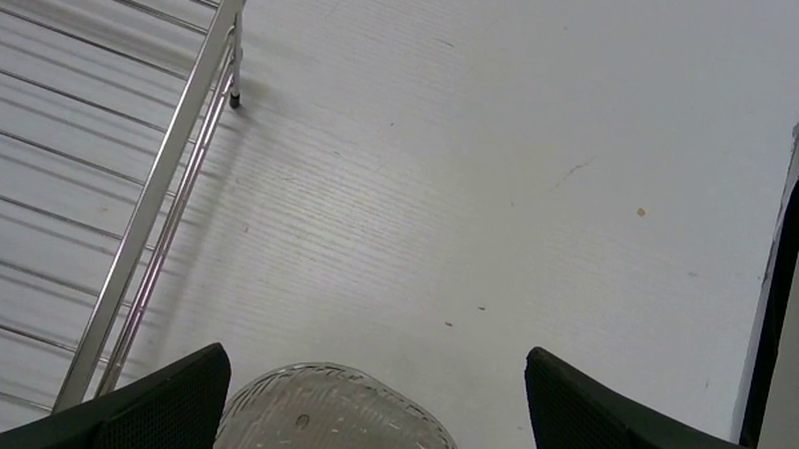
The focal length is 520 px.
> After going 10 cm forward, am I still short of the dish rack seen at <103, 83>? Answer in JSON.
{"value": true}
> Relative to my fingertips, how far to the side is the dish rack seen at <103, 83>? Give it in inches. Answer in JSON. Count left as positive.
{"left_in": 6.4}
